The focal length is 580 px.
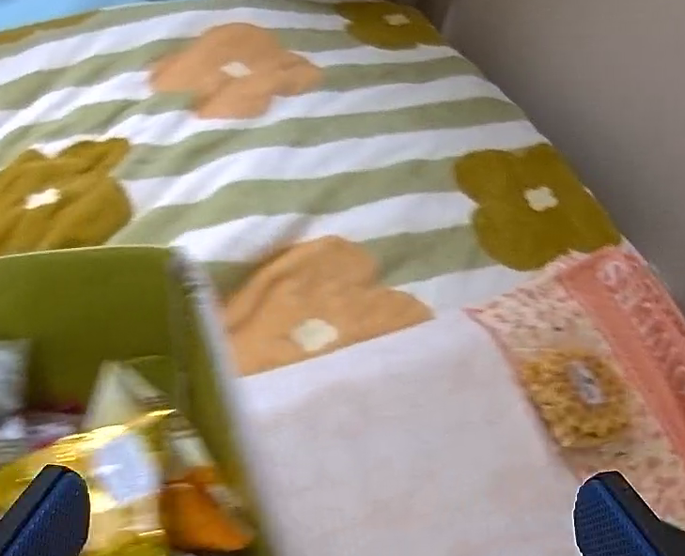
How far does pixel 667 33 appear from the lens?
2.824 ft

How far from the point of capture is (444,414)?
0.42 m

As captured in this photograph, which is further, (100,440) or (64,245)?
(64,245)

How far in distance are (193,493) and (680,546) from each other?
0.612 feet

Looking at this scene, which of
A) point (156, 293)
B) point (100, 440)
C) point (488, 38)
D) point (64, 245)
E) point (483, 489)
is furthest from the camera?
point (488, 38)

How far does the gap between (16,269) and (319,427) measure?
223 millimetres

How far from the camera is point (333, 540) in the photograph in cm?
33.4

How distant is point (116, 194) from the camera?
0.74m

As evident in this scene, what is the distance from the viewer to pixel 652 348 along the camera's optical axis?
0.47 meters

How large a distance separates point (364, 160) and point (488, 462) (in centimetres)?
57.1

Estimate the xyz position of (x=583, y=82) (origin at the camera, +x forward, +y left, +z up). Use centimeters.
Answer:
(106.9, -49.0, 40.7)

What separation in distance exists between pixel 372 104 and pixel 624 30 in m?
0.52

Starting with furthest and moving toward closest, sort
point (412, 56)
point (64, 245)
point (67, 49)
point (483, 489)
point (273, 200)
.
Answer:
point (412, 56) > point (67, 49) > point (273, 200) > point (64, 245) > point (483, 489)

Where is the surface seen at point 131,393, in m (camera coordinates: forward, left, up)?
(0.247, 0.096, -0.052)

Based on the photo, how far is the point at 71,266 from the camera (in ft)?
0.91

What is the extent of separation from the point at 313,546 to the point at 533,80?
1142mm

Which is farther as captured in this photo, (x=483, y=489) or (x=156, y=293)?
(x=483, y=489)

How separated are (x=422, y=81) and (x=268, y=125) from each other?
1.123 ft

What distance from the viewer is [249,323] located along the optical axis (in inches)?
25.77

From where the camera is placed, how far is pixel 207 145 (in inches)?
32.68

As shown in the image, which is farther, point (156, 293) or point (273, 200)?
point (273, 200)

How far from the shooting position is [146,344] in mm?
307

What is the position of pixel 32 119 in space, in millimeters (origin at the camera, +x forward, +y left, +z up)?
(806, 491, 259)
